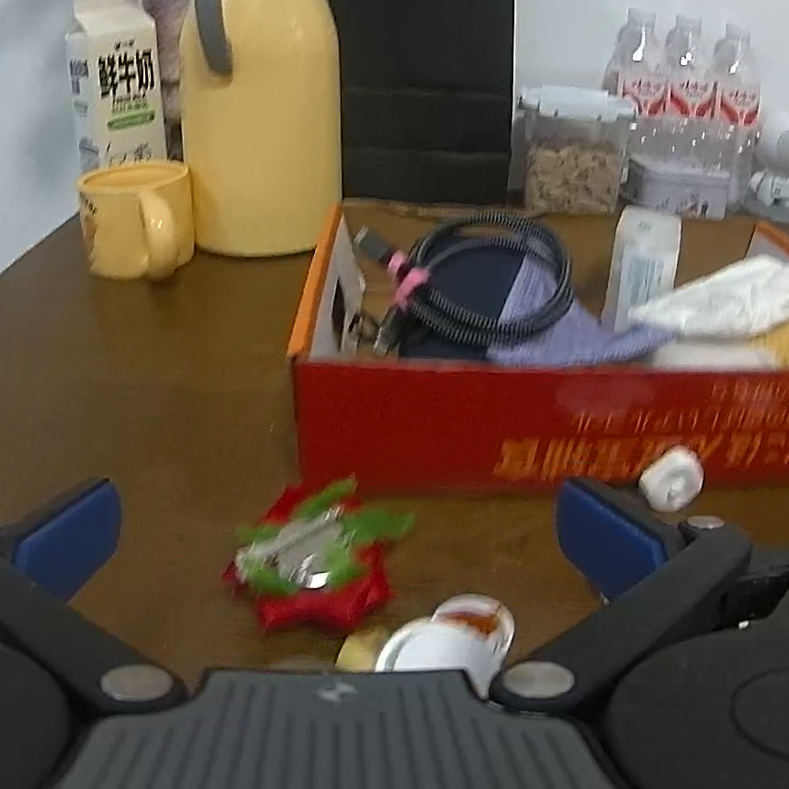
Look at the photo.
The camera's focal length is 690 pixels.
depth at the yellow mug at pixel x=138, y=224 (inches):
20
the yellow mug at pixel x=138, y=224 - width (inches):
4
